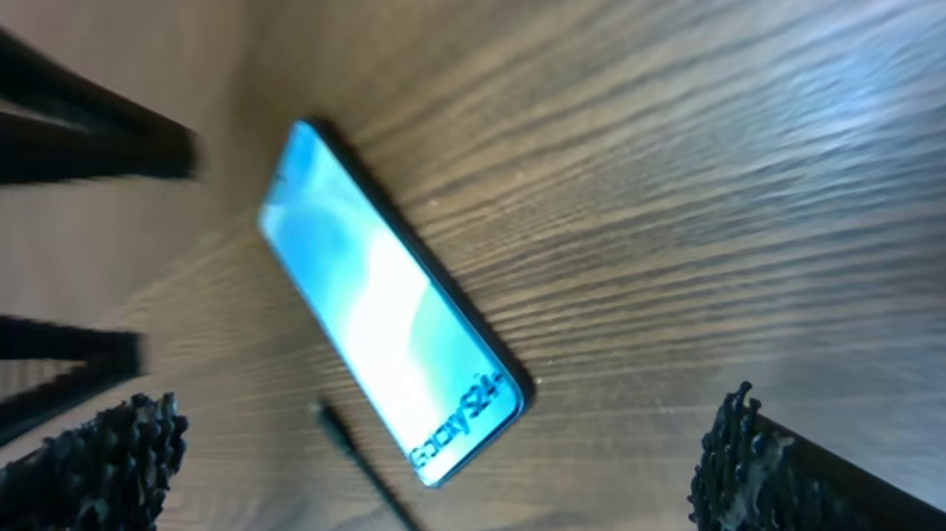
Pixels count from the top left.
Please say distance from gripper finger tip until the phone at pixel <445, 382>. Approximately 12.4 cm
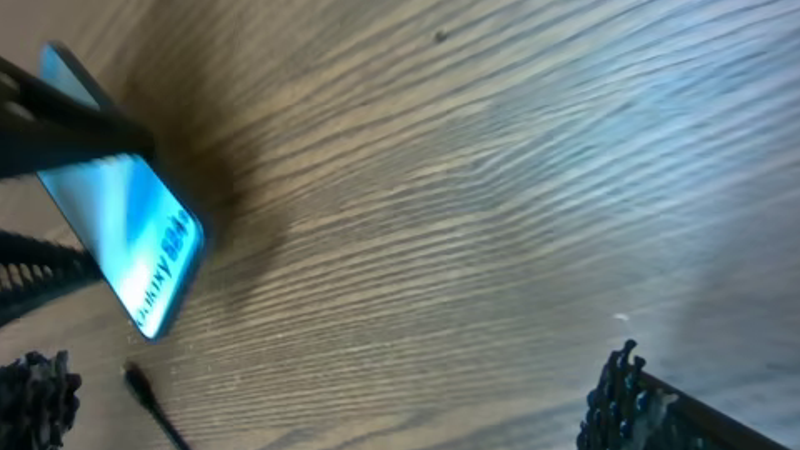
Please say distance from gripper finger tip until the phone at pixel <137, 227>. Approximately 18.0 cm
